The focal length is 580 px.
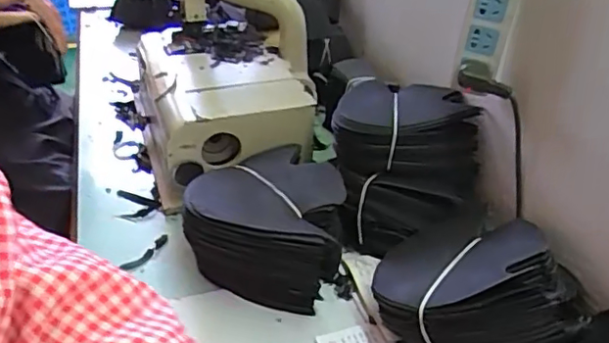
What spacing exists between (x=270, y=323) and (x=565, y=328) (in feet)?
1.049

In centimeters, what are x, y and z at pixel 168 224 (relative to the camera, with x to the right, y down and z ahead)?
(-19.1, 7.5, 81.8)

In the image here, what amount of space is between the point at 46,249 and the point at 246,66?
62.3cm

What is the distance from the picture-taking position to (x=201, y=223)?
26.54 inches

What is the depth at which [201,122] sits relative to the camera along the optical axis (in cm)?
78.0

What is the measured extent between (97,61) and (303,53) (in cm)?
50.8

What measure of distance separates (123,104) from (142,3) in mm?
342

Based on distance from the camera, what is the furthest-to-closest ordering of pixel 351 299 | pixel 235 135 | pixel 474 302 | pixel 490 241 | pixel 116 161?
pixel 116 161 > pixel 235 135 > pixel 351 299 > pixel 490 241 > pixel 474 302

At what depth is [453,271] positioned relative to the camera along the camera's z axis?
0.619m

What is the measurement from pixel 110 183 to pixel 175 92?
0.178 meters

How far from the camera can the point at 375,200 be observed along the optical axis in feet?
2.440

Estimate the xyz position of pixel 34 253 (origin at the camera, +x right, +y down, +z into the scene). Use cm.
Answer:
(-15.0, 4.5, 32.2)

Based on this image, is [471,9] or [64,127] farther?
[64,127]

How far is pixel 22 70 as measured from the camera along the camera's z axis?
85.4cm

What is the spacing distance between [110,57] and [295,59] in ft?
1.507

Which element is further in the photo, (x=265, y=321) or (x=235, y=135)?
(x=235, y=135)

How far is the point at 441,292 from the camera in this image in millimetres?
596

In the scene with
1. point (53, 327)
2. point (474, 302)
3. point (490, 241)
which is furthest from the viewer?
point (490, 241)

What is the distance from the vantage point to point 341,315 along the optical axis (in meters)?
0.694

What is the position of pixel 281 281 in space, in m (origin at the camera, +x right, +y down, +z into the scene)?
(-0.027, 0.129, 0.678)

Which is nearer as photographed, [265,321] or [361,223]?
[265,321]

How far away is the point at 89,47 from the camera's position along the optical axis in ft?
4.233

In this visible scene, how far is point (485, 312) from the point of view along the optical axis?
558 mm
